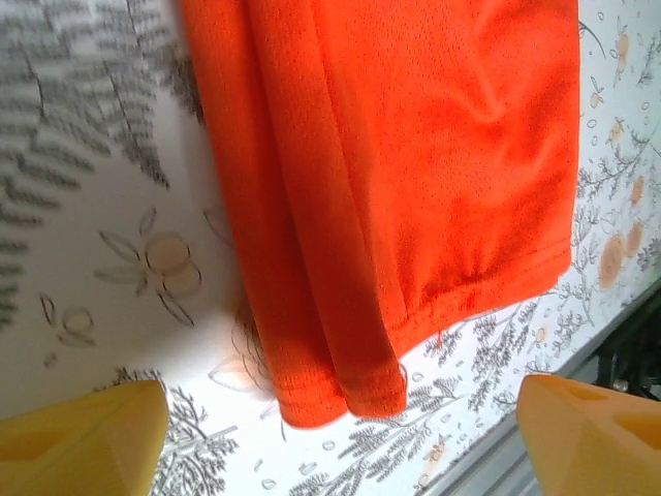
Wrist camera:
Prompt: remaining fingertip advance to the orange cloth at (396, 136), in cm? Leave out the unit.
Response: 6.3

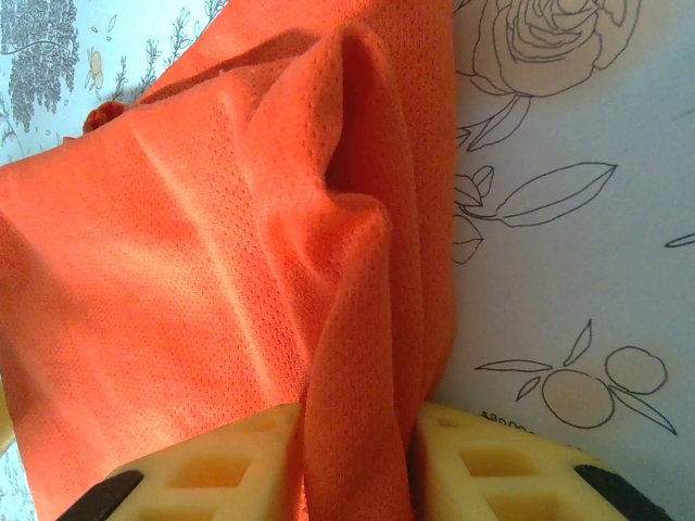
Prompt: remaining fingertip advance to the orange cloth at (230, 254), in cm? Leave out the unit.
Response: 1.3

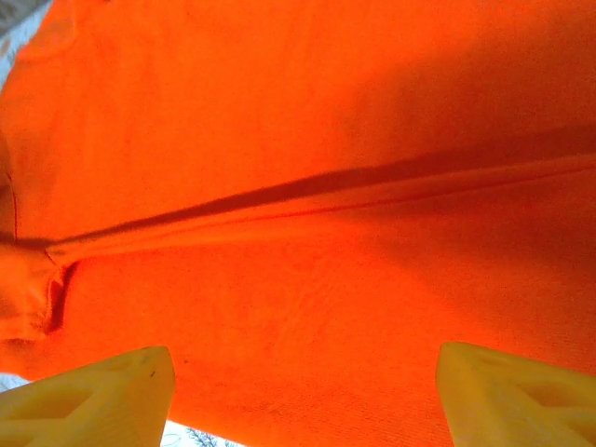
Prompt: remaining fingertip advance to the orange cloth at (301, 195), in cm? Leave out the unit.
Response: 10.8

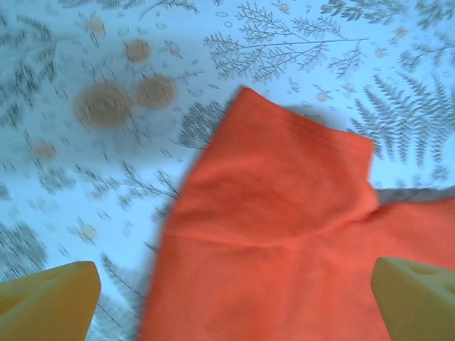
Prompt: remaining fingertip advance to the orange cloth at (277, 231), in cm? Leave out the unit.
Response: 9.9

